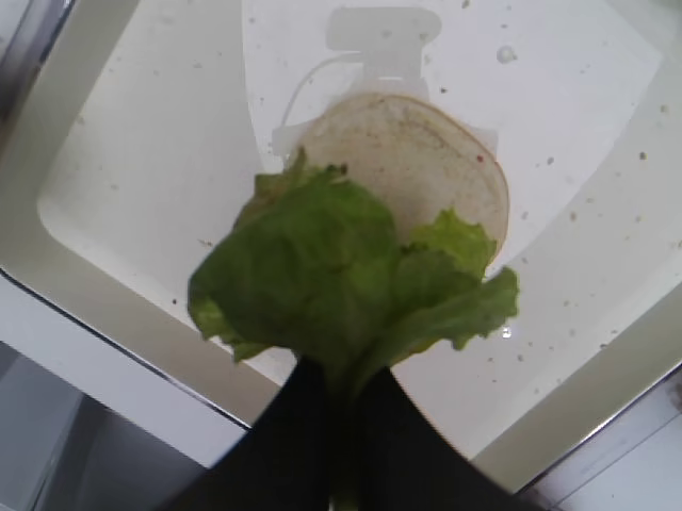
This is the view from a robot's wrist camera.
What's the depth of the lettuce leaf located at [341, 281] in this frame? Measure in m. 0.098 m
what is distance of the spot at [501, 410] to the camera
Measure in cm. 24.6 cm
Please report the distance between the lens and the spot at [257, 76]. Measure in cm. 19.9 cm
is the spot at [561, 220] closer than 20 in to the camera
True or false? True
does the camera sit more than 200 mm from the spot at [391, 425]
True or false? False
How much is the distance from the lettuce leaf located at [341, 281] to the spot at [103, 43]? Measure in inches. 6.1 in
